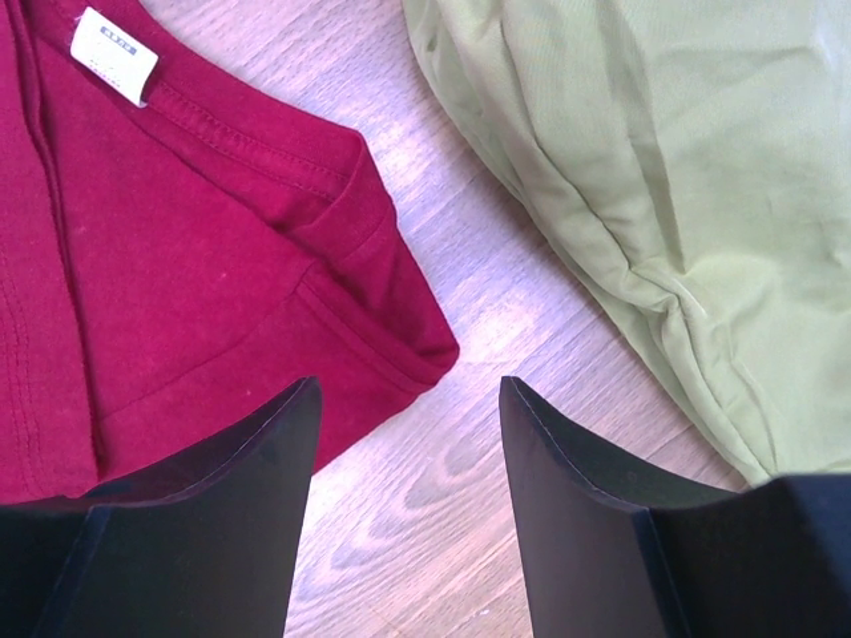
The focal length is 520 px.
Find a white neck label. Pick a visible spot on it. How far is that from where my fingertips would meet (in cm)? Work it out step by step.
Where the fingertips would meet: at (407, 390), depth ≈ 14.9 cm
White neck label: at (112, 53), depth ≈ 17.6 cm
Forward = object depth - fingertip depth = 17.6 - 14.9 = 2.7 cm
Right of the fingertips ≈ -10.2 cm
Down from the fingertips ≈ -11.1 cm
Total distance = √(forward² + right² + down²) = √(2.7² + (-10.2)² + (-11.1)²) = 15.3 cm
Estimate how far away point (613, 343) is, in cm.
23.4
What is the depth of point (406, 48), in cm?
20.2
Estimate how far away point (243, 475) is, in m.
0.089
